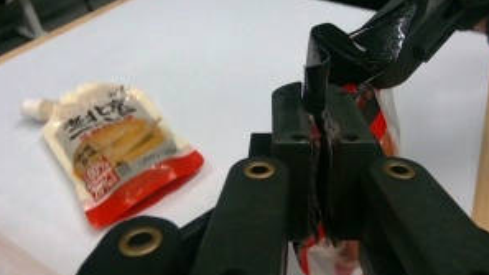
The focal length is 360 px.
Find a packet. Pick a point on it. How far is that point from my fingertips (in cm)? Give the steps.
Where the fingertips would meet: at (305, 126), depth ≈ 11.4 cm
Packet: at (127, 162), depth ≈ 27.4 cm
Ahead = object depth - fingertip depth = 27.4 - 11.4 = 16.0 cm
Right of the fingertips ≈ -12.3 cm
Down from the fingertips ≈ 3.8 cm
Straight-line distance = √(ahead² + right² + down²) = √(16.0² + (-12.3)² + 3.8²) = 20.5 cm
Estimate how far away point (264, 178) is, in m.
0.070
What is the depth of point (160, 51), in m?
0.432
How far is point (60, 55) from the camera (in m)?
0.426
